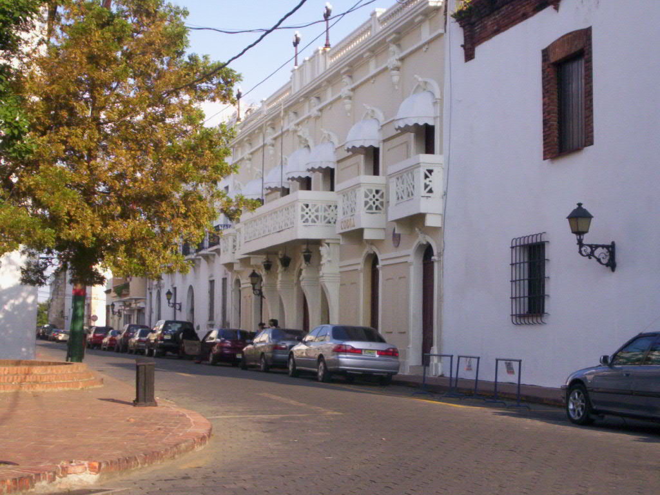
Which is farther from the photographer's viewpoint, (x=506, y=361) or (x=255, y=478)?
(x=506, y=361)

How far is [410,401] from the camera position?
56.7 ft

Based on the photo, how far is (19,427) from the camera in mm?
11727

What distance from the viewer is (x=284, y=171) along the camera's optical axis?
119 feet

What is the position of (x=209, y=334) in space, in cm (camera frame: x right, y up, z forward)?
(-456, -331, 3519)

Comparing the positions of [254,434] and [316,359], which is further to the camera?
[316,359]

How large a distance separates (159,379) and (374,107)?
39.4 ft

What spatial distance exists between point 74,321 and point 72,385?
3165 mm

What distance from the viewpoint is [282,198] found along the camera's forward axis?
102 ft

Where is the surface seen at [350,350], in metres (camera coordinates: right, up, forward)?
(0.49, -2.49, 22.45)

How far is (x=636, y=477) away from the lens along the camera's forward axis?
8.94 meters

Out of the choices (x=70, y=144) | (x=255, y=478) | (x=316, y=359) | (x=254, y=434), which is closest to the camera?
(x=255, y=478)

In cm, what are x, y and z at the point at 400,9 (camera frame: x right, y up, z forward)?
(214, 721, 2809)

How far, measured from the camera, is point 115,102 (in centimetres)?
1886

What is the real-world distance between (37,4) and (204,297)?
37293 millimetres

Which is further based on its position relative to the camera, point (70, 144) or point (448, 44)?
point (448, 44)

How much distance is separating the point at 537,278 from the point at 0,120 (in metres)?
13.0

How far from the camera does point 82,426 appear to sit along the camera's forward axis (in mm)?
12008

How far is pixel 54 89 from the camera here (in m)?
17.7

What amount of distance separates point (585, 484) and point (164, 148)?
13.0 meters

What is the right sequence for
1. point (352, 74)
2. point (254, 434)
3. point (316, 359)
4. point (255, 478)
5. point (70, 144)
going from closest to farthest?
1. point (255, 478)
2. point (254, 434)
3. point (70, 144)
4. point (316, 359)
5. point (352, 74)

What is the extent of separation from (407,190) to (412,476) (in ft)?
56.1

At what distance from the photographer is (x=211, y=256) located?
48094mm
